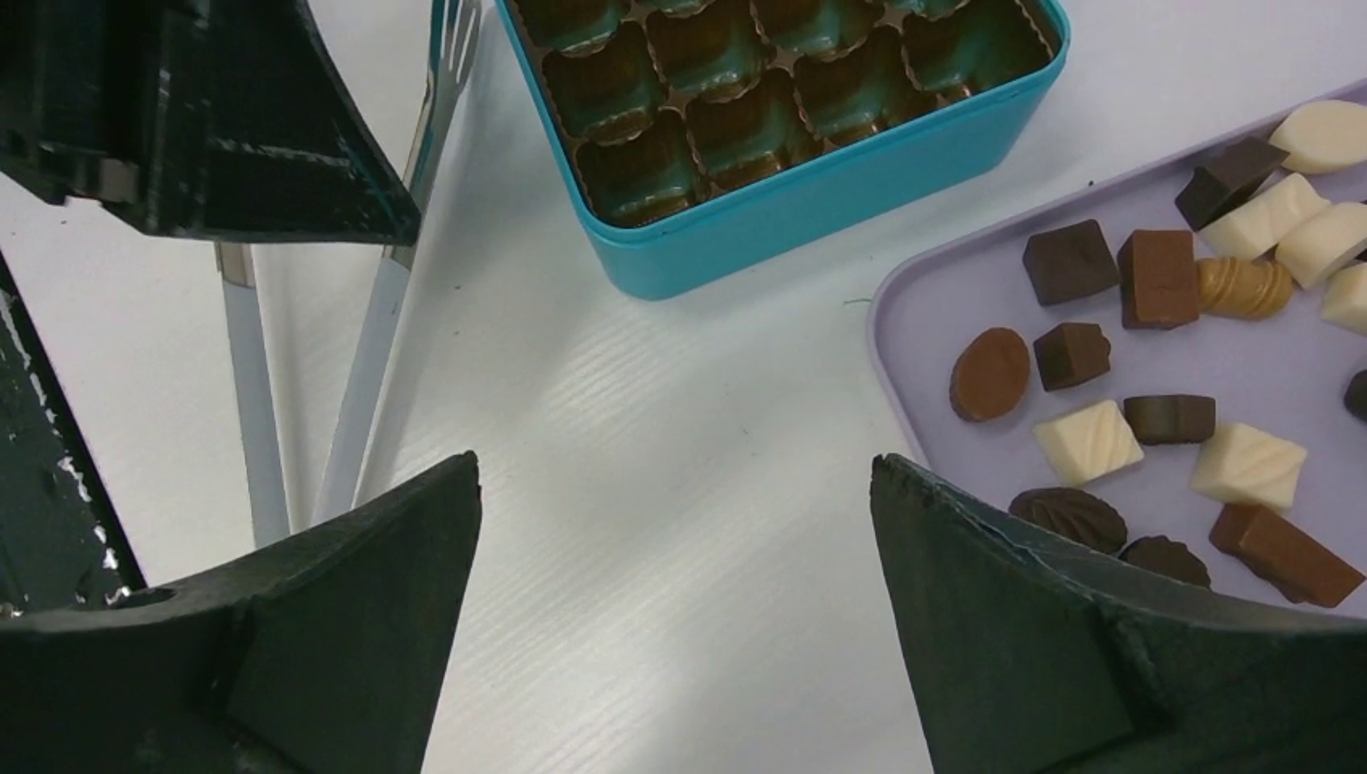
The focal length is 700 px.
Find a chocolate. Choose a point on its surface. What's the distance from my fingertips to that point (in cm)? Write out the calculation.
Where the fingertips would meet: pixel (672, 468), depth ≈ 15.0 cm
Chocolate: pixel (1069, 265), depth ≈ 25.7 cm
Ahead = object depth - fingertip depth = 25.7 - 15.0 = 10.7 cm
Right of the fingertips ≈ 14.6 cm
Down from the fingertips ≈ -6.3 cm
Straight-line distance = √(ahead² + right² + down²) = √(10.7² + 14.6² + (-6.3)²) = 19.2 cm
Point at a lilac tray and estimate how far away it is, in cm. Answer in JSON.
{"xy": [1274, 366], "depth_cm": 25.6}
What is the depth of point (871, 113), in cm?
27.8
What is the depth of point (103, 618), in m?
0.06
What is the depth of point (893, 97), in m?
0.27
